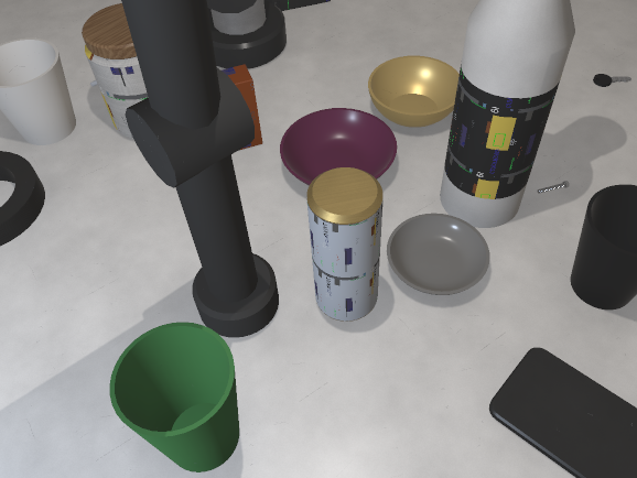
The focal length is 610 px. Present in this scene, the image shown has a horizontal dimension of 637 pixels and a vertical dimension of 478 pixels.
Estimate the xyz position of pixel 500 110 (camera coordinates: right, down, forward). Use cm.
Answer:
(13.7, -9.7, 46.1)

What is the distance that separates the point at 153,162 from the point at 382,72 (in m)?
0.371

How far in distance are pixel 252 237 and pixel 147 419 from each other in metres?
0.207

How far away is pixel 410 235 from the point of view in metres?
0.554

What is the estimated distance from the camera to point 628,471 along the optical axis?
1.370ft

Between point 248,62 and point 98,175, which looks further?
point 248,62

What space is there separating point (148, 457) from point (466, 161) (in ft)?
1.124

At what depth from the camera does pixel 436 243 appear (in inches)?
21.77

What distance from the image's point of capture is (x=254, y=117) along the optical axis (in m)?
0.620

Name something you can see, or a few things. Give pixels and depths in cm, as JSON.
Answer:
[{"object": "cup", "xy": [180, 394], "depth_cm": 45.1}, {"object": "bowl", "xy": [438, 253], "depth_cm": 54.6}]

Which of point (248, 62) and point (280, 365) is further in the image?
point (248, 62)

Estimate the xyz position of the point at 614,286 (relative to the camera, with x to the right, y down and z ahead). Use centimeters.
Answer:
(23.0, 3.7, 47.4)

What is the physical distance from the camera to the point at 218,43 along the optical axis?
711 mm

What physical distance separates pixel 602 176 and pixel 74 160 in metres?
0.539

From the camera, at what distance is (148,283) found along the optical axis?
545 millimetres

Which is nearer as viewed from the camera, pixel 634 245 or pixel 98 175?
pixel 634 245

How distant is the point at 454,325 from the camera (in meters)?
0.504

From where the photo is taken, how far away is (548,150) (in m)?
0.627
